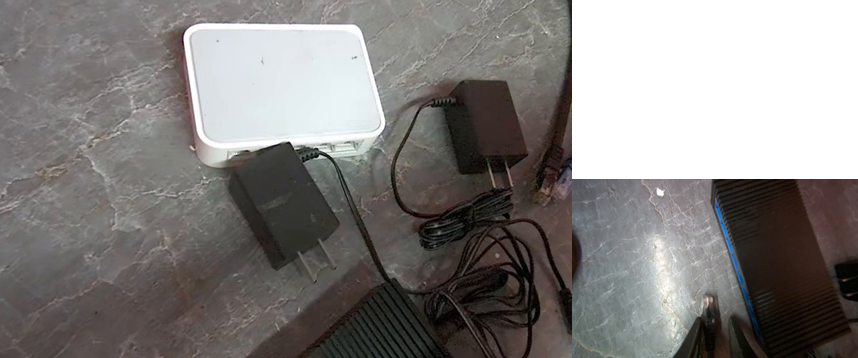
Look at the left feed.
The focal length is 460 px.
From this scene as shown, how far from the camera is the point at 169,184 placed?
244 mm

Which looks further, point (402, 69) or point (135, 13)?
point (402, 69)

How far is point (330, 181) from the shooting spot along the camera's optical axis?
0.867ft

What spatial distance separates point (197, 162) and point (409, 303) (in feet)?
0.424

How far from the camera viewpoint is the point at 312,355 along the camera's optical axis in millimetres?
199

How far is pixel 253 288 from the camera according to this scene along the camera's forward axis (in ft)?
0.761

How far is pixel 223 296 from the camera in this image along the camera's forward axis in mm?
228

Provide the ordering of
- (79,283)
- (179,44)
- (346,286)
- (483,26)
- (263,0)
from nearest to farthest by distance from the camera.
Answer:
(79,283), (346,286), (179,44), (263,0), (483,26)

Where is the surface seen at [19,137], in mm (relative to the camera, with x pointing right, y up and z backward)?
(-129, 18, -239)

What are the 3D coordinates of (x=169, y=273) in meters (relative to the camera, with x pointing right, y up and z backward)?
(-0.056, -0.044, -0.227)

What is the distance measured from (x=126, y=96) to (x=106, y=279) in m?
0.093

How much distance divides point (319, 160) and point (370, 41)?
3.68 inches

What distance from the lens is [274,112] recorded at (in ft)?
0.811

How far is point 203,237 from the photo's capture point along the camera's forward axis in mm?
237

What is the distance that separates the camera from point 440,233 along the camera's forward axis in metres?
0.250

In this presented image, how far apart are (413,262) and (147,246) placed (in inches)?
5.63

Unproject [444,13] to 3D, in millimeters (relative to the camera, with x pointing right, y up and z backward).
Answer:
(115, 110, -334)

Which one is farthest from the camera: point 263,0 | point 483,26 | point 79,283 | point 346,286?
point 483,26

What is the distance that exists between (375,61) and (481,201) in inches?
4.29

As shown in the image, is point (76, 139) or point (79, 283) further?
point (76, 139)

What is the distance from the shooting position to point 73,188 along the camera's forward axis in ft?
0.768

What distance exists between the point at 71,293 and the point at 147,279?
0.106 feet
